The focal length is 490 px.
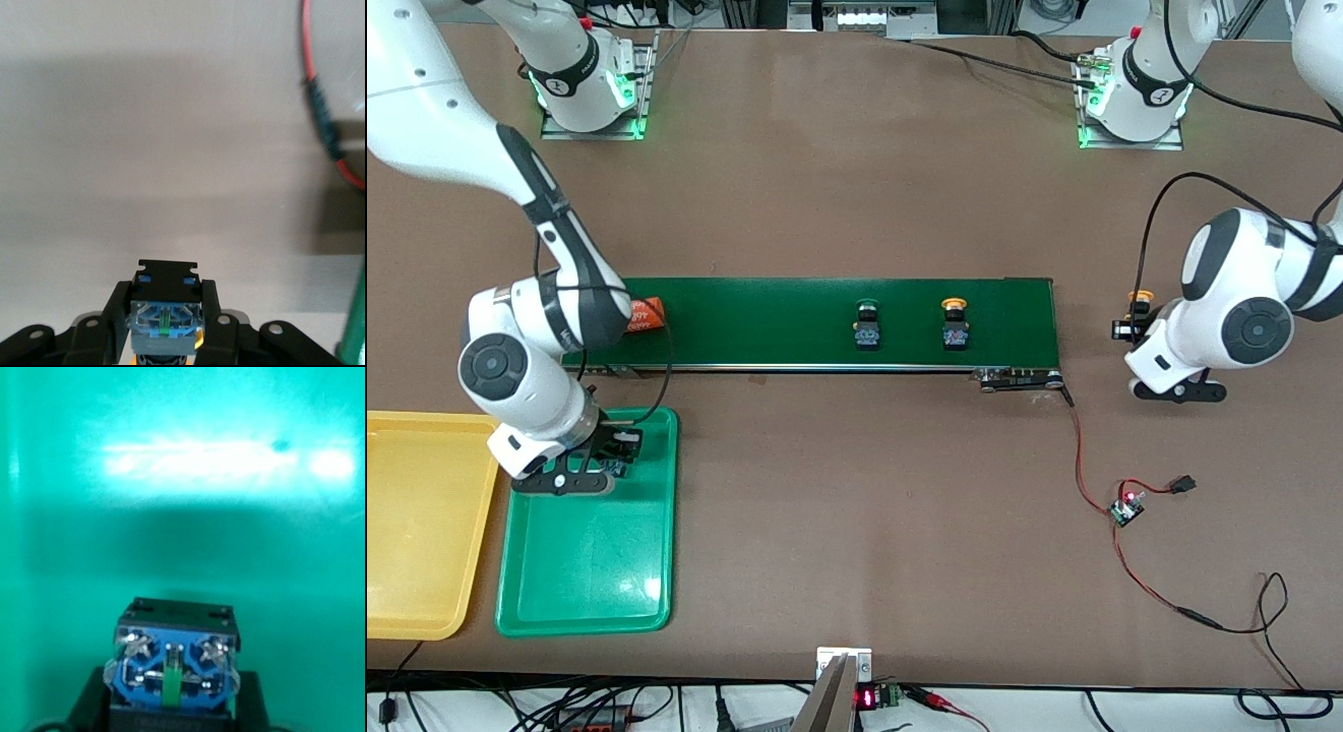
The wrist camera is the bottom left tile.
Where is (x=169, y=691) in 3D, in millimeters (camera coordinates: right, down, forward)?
(-3, 39, 136)

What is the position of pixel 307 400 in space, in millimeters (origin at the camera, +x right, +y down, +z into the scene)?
(49, -58, 185)

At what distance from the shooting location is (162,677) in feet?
0.448

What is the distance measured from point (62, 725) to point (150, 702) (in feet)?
0.078

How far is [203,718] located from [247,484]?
3.65 inches

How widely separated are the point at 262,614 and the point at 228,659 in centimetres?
5.9

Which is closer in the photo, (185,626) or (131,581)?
(185,626)

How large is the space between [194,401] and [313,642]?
106 millimetres

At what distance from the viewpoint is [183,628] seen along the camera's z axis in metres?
0.137

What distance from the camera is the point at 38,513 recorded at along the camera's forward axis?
196 millimetres

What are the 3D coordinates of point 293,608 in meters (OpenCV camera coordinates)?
(0.044, 0.023, 0.193)

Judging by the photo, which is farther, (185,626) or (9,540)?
(9,540)

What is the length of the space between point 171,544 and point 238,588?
31 millimetres

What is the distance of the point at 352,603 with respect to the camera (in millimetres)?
192

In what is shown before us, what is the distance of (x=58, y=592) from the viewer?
0.654ft

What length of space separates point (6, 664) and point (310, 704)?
0.121m

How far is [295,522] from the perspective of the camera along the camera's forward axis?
0.624 ft

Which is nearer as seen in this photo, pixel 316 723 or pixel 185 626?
pixel 185 626

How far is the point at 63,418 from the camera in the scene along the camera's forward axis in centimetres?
19.2

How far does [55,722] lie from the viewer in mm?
127

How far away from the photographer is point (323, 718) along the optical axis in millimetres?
197
